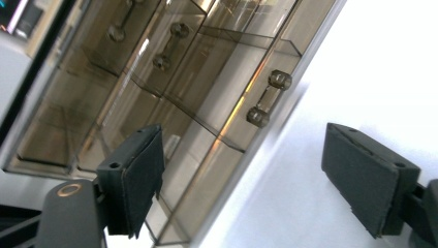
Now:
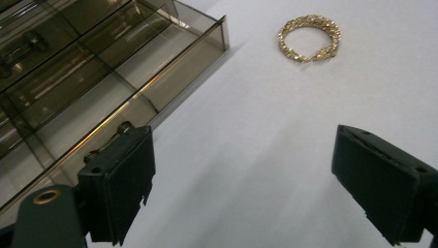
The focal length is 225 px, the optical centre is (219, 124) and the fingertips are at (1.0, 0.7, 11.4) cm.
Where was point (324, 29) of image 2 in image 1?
out of view
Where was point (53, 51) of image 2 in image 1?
[192, 35]
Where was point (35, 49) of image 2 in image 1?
[182, 34]
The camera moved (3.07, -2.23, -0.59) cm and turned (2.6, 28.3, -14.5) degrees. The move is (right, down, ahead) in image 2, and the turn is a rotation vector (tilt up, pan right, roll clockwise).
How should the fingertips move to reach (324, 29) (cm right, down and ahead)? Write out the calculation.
In image 1: out of view, so can't triangulate
Estimated depth ≈ 17.5 cm
Right of the camera = (x - centre x) × depth / focal length = (324 - 219) × 17.5 / 225 = 8.2 cm
Down from the camera = (y - centre y) × depth / focal length = (29 - 124) × 17.5 / 225 = -7.4 cm
Offset = (right, down, depth) - fingertips = (8.2, -7.4, 17.5) - (1.0, 0.7, 11.4) = (7.2, -8.1, 6.1) cm
Between the fingers? no
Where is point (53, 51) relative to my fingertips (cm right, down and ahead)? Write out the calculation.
In image 1: (192, 35)
Lens distortion: small
With the camera's turn undone = (192, 35) rotated by (-2.6, -28.3, 14.5) degrees = (93, 12)
Parallax in x = 93 - 53 = 40 px
Pixels from centre = 93 - 219 = -126 px
Depth = (focal length × move right - pixels from centre × move ahead) / parallax = (225 × 3.07 - (-126) × (-0.59)) / 40 = (690.75 - 74.34) / 40 = 616.41 / 40 = 15.4 cm
Right of the camera ≈ -11.5 cm
Down from the camera ≈ -5.1 cm
Offset = (right, down, depth) - fingertips = (-11.5, -5.1, 15.4) - (1.0, 0.7, 11.4) = (-12.5, -5.8, 4.0) cm
Between the fingers? no
